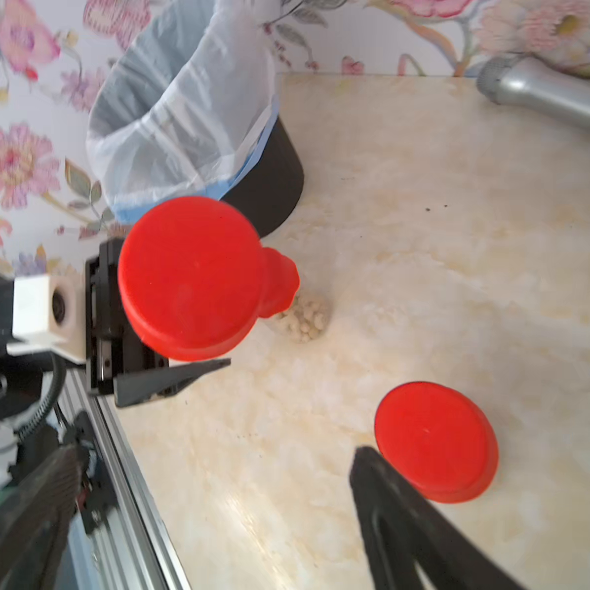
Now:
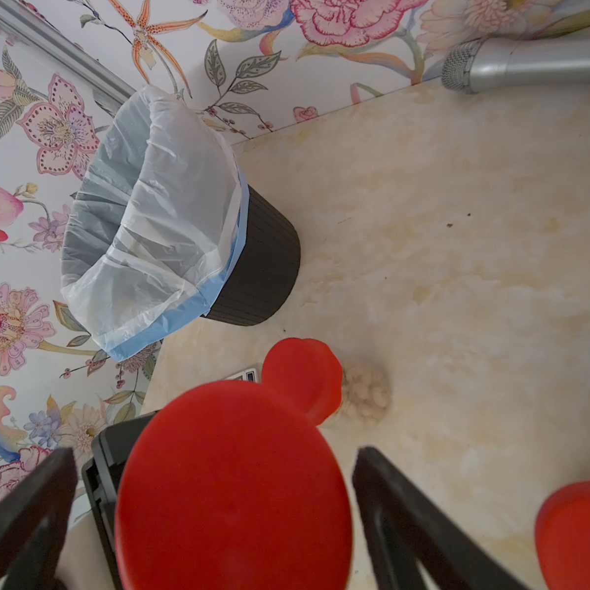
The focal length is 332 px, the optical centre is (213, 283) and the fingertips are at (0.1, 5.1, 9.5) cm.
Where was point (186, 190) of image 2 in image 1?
[225, 89]
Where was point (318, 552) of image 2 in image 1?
[234, 300]
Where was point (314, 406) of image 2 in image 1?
[268, 300]
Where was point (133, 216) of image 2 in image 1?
[174, 94]
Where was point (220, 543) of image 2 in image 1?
[182, 275]
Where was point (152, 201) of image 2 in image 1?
[194, 87]
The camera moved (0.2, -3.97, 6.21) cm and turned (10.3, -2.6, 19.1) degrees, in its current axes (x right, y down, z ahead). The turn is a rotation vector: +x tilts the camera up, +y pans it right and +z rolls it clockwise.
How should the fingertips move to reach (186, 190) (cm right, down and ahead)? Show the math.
Same point in image 1: (225, 89)
Lens distortion: small, but non-square pixels can throw off triangulation
Depth ≈ 30.8 cm
Right of the camera ≈ -2.5 cm
Down from the camera ≈ -8.1 cm
Offset = (right, down, depth) - fingertips = (-2.5, -8.1, 30.8) - (0.1, 5.1, 9.5) = (-2.6, -13.2, 21.3) cm
Between the fingers? no
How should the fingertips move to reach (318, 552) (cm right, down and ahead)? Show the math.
Same point in image 1: (234, 300)
Lens distortion: small
With the camera's turn undone = (234, 300) rotated by (-10.3, 2.6, -19.1) degrees = (264, 349)
Disparity in y = 349 - 552 = -203 px
Pixels from centre = 349 - 283 = 66 px
Depth = (focal length · move down - pixels from centre · move ahead) / disparity = (332 · (-3.97) - 66 · 6.21) / (-203) = (-1318.04 - 409.86) / (-203) = -1727.9 / (-203) = 8.5 cm
Right of the camera ≈ 2.7 cm
Down from the camera ≈ 6.5 cm
Offset = (right, down, depth) - fingertips = (2.7, 6.5, 8.5) - (0.1, 5.1, 9.5) = (2.6, 1.4, -1.0) cm
Between the fingers? maybe
